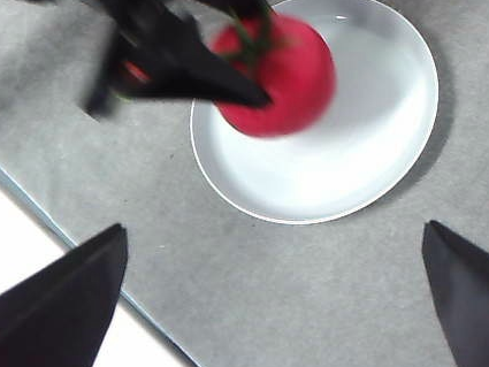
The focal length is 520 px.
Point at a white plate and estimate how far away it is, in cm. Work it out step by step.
Pixel: (315, 174)
Edges: (240, 209), (402, 16)
Apparent span = √((402 - 240)² + (209 - 16)²) = 252 px
Real span ≈ 18.2 cm
Depth = focal length × real span / apparent span = 520 × 18.2 / 252 = 37.6 cm
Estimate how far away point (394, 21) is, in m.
0.38
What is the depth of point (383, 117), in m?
0.37
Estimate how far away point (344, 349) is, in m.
0.32
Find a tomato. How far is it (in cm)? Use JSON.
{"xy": [295, 70], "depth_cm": 30.2}
